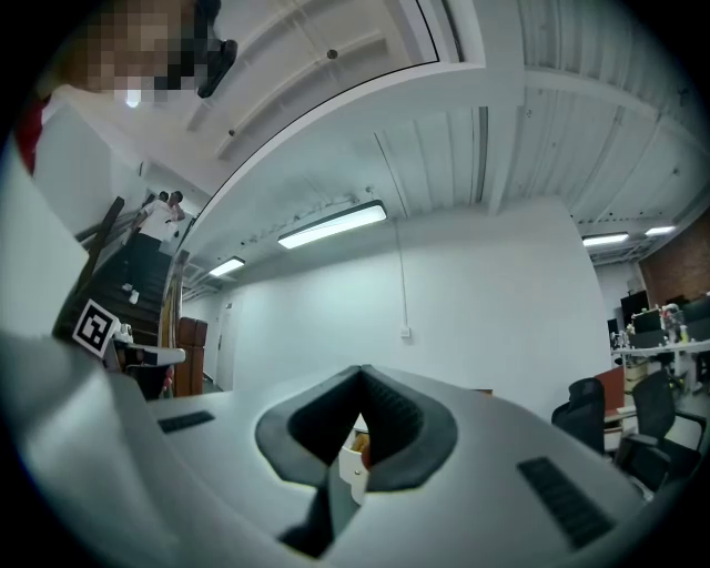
Find the real distance, not the image one, between the spot at (438, 213) and the spot at (262, 205). (in centimeters)
Answer: 202 cm
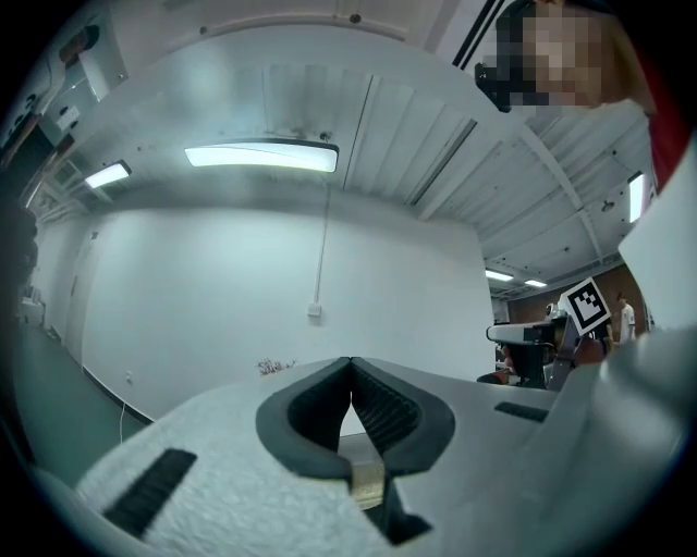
Find the real distance, not the image one, between the spot at (474, 178) and the spot at (392, 308). (in centimeters)
Answer: 160 cm
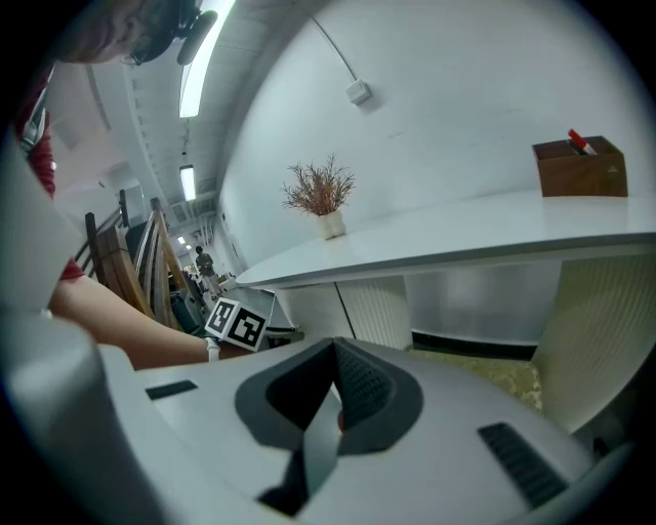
Find the real distance, not the image one, between the spot at (260, 123) and the spot at (255, 188). (in centimeters)
Answer: 66 cm
